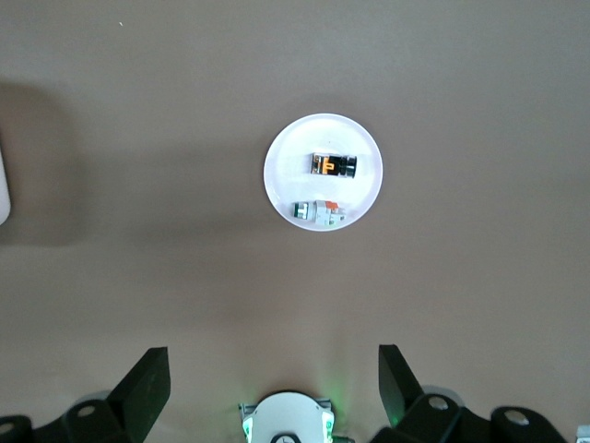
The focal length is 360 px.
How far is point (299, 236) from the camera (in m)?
0.606
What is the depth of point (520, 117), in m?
0.546
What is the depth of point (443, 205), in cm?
59.2
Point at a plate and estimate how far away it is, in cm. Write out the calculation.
Pixel: (291, 184)
Edges: (264, 172), (382, 172)
Size in pixels = 382 - 264 = 118 px
True size ≈ 18.5 cm
Distance from the camera = focal length * true size / size in pixels = 360 * 18.5 / 118 = 56.4 cm
